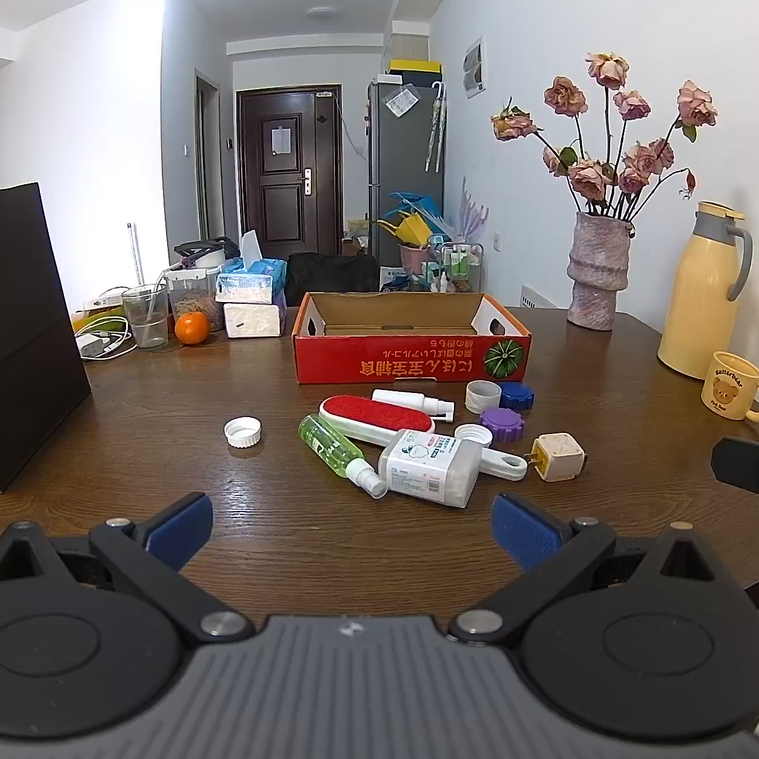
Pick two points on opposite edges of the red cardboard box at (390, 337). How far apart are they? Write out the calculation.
True span ≈ 32.5 cm
Edge pixels: (293, 338), (531, 336)
Span in the image = √((531 − 293)² + (338 − 336)²) = 238 px
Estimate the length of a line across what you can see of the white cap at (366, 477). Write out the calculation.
True span ≈ 4.5 cm
Edge pixels: (348, 463), (386, 492)
Span in the image = √((386 − 348)² + (492 − 463)²) = 48 px
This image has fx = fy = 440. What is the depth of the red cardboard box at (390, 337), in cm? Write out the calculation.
Depth = focal length × true span ÷ span in the image = 440 × 32.5 ÷ 238 = 60.1 cm
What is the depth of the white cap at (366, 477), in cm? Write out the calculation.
Depth = focal length × true span ÷ span in the image = 440 × 4.5 ÷ 48 = 41.2 cm
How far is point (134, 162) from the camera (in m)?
2.418
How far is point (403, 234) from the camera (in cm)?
290.5
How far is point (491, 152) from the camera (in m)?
2.014
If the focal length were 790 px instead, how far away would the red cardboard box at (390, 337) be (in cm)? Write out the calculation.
Depth = focal length × true span ÷ span in the image = 790 × 32.5 ÷ 238 = 107.9 cm
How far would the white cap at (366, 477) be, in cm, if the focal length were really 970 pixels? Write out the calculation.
Depth = focal length × true span ÷ span in the image = 970 × 4.5 ÷ 48 = 90.9 cm
